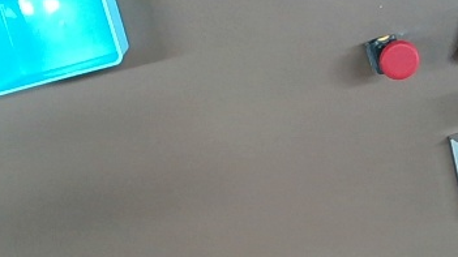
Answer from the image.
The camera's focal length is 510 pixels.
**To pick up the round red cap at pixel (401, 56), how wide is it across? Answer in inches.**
1.6 inches

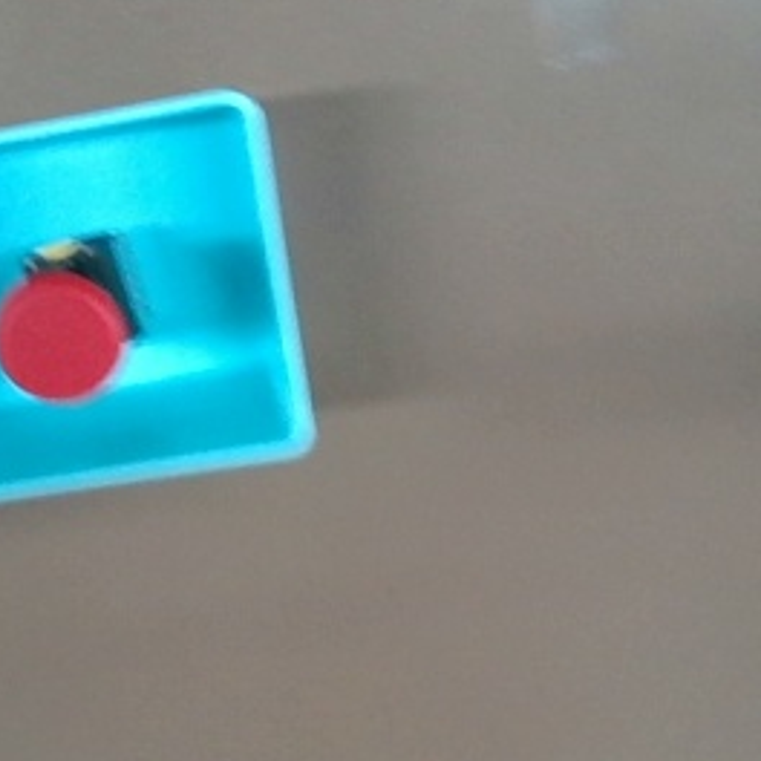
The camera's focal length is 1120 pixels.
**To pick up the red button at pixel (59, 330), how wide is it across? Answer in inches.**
1.4 inches

